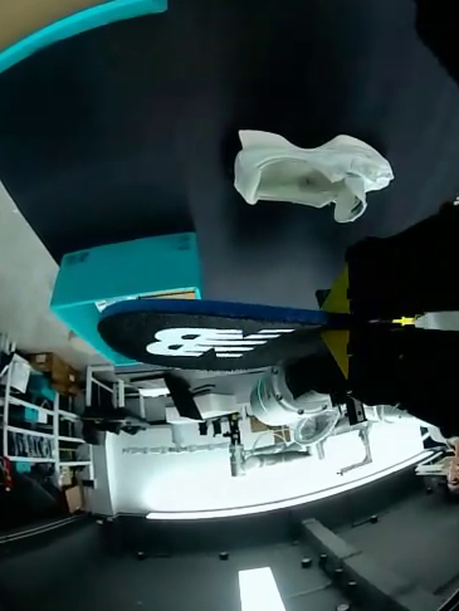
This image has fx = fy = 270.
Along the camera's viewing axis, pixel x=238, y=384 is 1.73 m out.
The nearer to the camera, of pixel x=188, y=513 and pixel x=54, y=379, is pixel x=54, y=379.
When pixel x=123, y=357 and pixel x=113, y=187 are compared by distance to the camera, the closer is pixel x=113, y=187.
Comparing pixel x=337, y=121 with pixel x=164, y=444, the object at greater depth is pixel x=164, y=444.
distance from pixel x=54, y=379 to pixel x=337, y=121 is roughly 3.70 m
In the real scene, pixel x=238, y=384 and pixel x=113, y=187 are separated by 1.55 m, point to point.
